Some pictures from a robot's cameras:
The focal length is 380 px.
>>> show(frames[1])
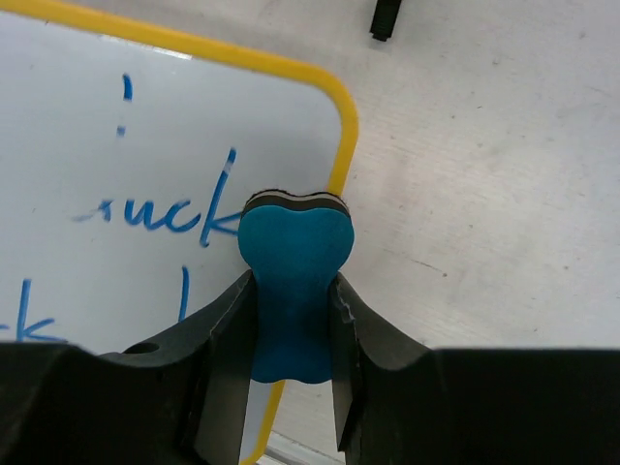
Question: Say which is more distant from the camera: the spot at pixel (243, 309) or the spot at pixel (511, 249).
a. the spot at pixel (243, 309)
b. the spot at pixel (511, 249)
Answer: b

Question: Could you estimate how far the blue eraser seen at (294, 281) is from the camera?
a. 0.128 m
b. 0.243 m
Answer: a

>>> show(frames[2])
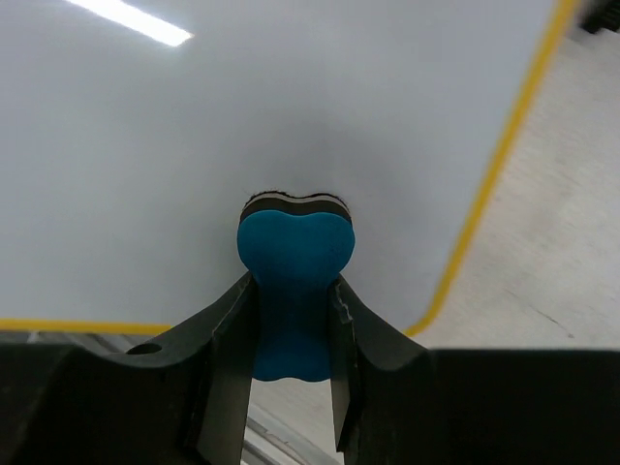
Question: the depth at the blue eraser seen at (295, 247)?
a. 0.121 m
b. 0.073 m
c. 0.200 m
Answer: a

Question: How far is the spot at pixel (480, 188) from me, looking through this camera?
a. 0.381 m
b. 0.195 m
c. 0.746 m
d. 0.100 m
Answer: b

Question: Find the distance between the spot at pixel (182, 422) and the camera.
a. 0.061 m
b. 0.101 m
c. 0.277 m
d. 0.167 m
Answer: a

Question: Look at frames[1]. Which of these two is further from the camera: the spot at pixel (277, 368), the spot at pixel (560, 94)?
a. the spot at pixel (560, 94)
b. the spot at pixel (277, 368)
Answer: a

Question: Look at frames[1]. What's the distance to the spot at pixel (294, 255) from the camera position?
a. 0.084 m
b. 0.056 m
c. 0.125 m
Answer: c

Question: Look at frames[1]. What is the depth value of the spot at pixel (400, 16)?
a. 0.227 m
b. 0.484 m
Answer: a

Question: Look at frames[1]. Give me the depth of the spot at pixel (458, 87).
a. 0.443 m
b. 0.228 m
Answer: b

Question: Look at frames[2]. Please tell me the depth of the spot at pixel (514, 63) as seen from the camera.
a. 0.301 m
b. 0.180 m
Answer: b

